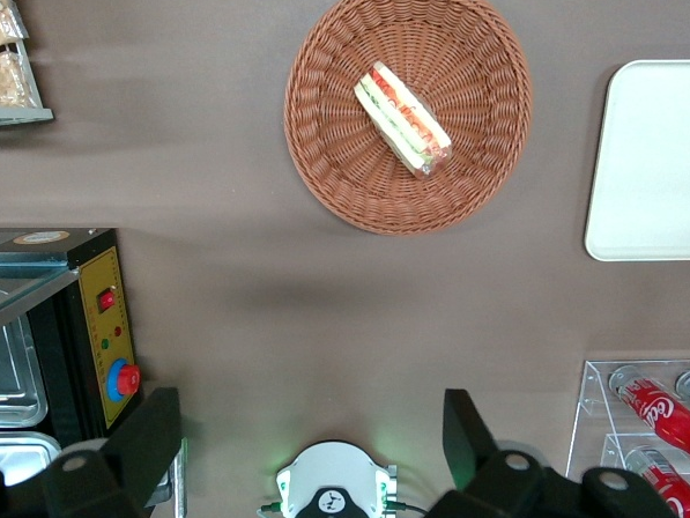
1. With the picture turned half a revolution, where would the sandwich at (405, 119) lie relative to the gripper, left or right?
Left.
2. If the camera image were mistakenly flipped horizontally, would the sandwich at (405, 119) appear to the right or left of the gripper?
Left.
